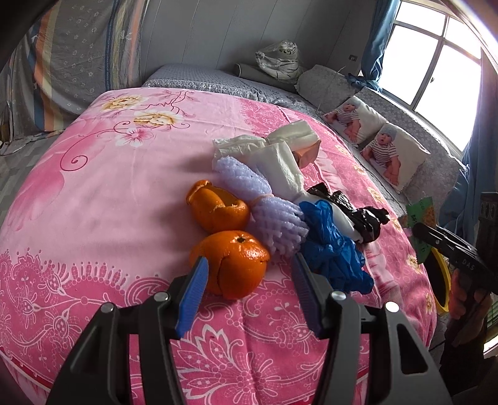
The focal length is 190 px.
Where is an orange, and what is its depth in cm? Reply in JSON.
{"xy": [237, 259], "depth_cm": 13.1}
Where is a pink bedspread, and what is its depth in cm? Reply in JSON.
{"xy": [99, 225], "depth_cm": 14.2}
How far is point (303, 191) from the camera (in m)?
0.222
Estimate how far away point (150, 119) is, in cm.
28.9
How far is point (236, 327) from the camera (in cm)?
12.9
